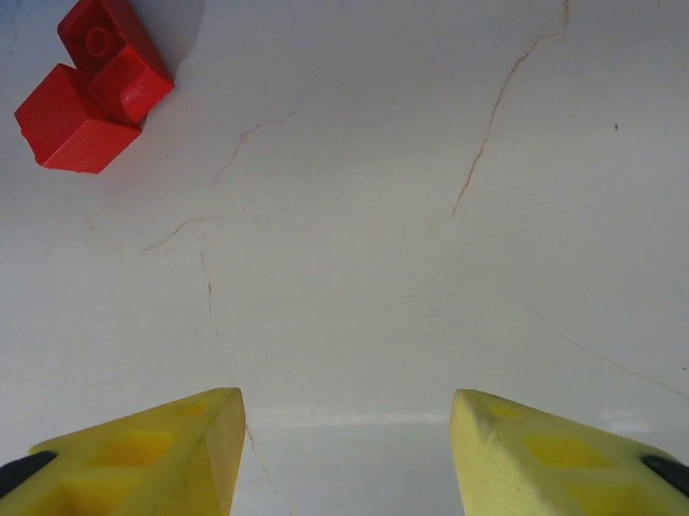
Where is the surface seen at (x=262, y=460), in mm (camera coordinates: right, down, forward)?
(-40, 101, 208)

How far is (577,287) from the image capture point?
15.7 cm

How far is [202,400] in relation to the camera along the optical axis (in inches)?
3.30

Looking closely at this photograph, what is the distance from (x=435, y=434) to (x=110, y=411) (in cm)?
18.2

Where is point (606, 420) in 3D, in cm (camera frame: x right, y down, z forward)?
(9.9, 6.1, 15.8)

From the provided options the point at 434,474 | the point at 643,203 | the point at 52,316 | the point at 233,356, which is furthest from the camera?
the point at 52,316

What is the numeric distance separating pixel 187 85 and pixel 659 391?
238mm

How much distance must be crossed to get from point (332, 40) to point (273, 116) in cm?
4.1

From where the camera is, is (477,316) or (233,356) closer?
(477,316)

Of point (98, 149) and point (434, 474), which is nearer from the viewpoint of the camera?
point (434, 474)

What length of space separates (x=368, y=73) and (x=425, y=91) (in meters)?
0.026

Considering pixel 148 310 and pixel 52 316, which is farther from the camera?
pixel 52 316

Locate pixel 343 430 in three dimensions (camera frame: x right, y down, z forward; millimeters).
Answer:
(1, 79, 193)

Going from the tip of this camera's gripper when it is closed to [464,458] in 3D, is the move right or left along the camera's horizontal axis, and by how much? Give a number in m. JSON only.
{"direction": "right", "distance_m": 0.023}

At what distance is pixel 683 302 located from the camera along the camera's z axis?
0.147 m

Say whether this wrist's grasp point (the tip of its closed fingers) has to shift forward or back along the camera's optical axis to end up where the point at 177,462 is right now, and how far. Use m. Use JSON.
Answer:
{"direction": "back", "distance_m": 0.032}

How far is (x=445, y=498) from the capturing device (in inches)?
7.09

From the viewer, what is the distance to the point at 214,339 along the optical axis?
0.696 ft

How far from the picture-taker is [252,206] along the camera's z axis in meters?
0.199

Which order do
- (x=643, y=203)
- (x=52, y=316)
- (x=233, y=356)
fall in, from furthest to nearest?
(x=52, y=316)
(x=233, y=356)
(x=643, y=203)

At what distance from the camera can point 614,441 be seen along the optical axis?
6.8 cm

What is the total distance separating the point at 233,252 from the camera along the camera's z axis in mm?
205

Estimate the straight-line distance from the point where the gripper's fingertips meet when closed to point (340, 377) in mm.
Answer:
100

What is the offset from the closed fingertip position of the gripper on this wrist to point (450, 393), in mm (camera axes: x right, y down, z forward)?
(44, 23, 82)

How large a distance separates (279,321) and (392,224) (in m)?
0.071

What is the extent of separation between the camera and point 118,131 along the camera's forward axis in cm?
20.6

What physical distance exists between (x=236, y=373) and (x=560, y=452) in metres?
0.166
